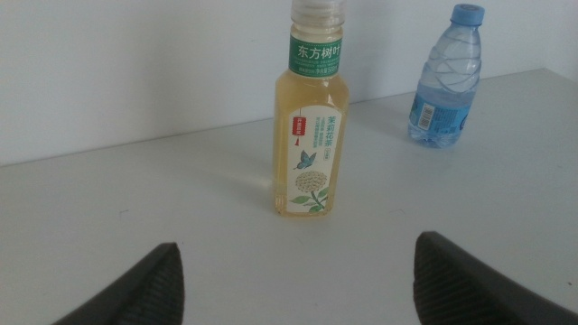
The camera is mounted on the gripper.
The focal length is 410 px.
- what depth is the spot at pixel (x=51, y=249) at
- Around 0.351 metres.
- What depth would a depth sensor at the camera report for the tea bottle at (x=310, y=117)?
- Around 0.317 metres.
- Find the distance between the spot at pixel (x=383, y=90) and the tea bottle at (x=310, y=117).
- Around 0.320 metres.
- Compute the norm of the vector from the spot at pixel (x=51, y=249) to the spot at pixel (x=376, y=131).
- Around 0.387 metres.
- Range to the spot at pixel (x=173, y=115)?
- Around 0.496 metres.
